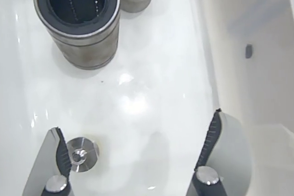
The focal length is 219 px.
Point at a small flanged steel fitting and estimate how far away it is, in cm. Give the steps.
Pixel: (82, 156)
Edge pixels: (80, 137), (87, 170)
Apparent size = √((87 − 80)² + (170 − 137)²) = 34 px
Actual size ≈ 2.8 cm
Distance = focal length × actual size ÷ apparent size = 219 × 2.8 ÷ 34 = 18.0 cm
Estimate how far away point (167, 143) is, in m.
0.20
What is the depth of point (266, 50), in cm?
13.8
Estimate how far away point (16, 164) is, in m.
0.19
